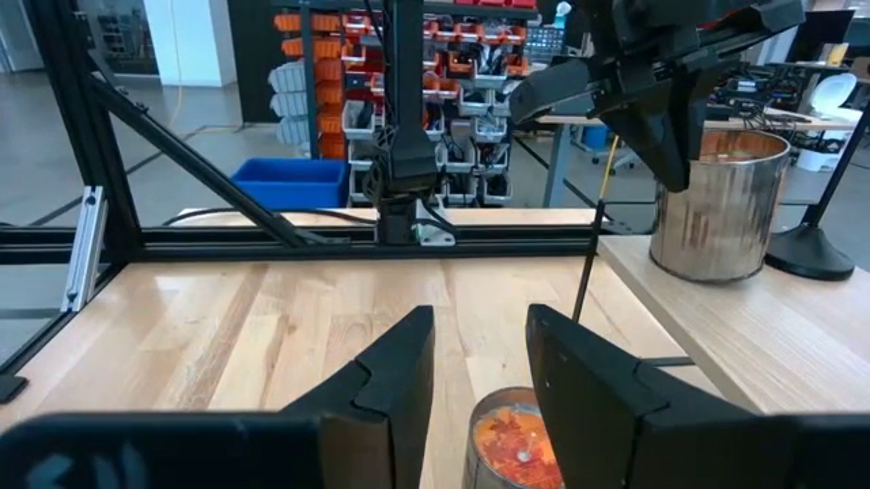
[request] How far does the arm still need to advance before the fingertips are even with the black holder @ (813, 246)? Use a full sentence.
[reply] Along where the gripper points, the separation between its tips and the black holder @ (813, 246) is 9.0 in.
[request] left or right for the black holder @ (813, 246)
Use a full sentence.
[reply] Measured against the claw, the black holder @ (813, 246) lies right.
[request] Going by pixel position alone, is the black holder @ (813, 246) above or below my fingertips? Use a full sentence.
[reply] The black holder @ (813, 246) appears above the fingertips in the image.
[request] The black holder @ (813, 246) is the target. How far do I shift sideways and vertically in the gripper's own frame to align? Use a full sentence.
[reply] The in-plane displacement from the gripper axis to the black holder @ (813, 246) amounts to 11.4 in right and 2.6 in down.
